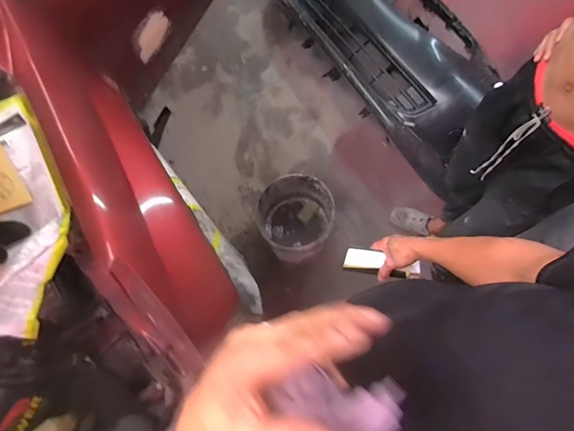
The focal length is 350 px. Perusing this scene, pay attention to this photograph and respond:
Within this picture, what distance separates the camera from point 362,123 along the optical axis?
5.194 ft

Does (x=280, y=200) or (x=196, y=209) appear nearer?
(x=196, y=209)

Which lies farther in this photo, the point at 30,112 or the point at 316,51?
the point at 316,51

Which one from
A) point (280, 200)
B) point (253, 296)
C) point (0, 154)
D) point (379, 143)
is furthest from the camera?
point (379, 143)

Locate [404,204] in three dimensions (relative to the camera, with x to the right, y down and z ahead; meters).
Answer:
(0.506, -0.047, 1.509)

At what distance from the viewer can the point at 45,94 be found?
66.4cm

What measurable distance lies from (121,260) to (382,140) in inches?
49.24

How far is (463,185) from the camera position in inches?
43.90

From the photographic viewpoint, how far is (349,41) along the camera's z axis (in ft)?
4.816

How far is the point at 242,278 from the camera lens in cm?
98.4

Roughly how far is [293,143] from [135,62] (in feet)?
2.384

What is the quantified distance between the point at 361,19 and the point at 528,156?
3.191 feet

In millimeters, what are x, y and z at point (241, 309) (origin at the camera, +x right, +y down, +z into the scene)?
(-101, 213, 805)

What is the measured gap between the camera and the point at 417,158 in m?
1.362

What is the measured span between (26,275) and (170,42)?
1.123m

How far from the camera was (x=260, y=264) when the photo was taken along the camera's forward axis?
151.0 centimetres

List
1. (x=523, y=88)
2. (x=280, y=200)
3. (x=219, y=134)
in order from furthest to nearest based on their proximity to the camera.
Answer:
(x=219, y=134) → (x=280, y=200) → (x=523, y=88)

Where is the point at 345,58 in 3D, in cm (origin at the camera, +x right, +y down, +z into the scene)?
(24.0, -64.5, 144.5)

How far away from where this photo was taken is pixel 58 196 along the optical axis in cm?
61.7

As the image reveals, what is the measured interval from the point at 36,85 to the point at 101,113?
0.403ft

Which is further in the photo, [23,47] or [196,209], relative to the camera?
[196,209]

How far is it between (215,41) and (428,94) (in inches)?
43.24

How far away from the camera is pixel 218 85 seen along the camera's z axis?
1.785 meters
